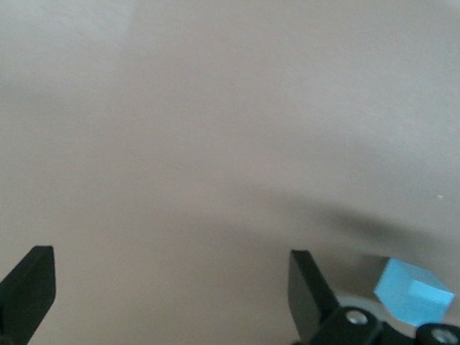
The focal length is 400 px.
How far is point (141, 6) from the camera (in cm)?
52.4
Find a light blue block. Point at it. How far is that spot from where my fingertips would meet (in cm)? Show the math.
Where the fingertips would meet: at (172, 271), depth ≈ 16.4 cm
Light blue block: at (414, 296), depth ≈ 50.4 cm
Forward = object depth - fingertip depth = 50.4 - 16.4 = 34.0 cm
Right of the fingertips ≈ 28.8 cm
Down from the fingertips ≈ 16.1 cm
Straight-line distance = √(forward² + right² + down²) = √(34.0² + 28.8² + 16.1²) = 47.4 cm
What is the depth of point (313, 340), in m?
0.09
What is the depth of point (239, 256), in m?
0.56
